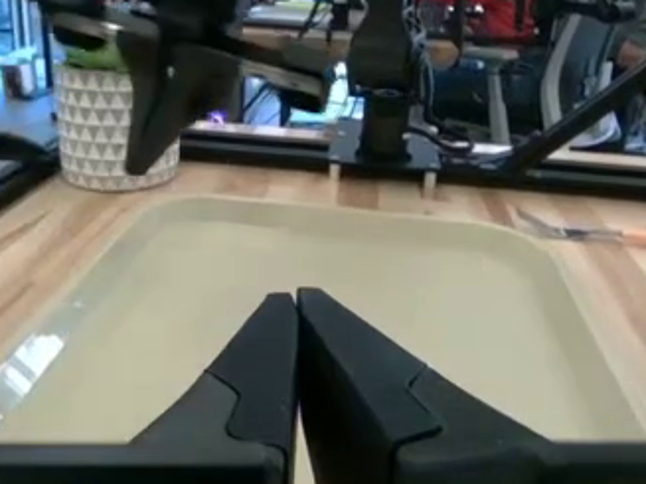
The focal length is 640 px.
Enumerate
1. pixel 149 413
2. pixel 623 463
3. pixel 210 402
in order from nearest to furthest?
1. pixel 623 463
2. pixel 210 402
3. pixel 149 413

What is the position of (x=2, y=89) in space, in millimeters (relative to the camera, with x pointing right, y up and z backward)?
(-2177, 1033, -4049)

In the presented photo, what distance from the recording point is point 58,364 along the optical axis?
37.8 centimetres

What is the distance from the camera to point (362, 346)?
8.5 centimetres

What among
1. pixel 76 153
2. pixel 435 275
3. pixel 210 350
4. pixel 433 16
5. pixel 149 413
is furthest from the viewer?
pixel 433 16

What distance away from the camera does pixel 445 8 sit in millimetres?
2054

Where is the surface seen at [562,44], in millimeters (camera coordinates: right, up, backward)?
(743, 626, -2104)

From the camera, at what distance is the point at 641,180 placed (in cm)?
76.2

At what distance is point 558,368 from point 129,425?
271 millimetres

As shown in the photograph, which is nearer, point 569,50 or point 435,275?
point 435,275

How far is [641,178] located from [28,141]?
68.1 cm

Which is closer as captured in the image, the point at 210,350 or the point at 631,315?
the point at 210,350

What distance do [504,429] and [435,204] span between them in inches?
25.10

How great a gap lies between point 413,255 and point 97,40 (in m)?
0.318

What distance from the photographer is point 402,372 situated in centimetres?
7.8

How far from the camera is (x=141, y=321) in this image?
0.432 meters

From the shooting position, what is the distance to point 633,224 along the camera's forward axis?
2.258ft

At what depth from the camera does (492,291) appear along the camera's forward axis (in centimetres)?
52.6

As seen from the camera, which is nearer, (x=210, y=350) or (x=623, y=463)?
(x=623, y=463)

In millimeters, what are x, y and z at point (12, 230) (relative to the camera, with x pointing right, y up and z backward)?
(-279, 10, -544)

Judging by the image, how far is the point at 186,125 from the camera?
0.363m

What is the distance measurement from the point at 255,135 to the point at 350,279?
1.149ft

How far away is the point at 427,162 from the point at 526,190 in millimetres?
113
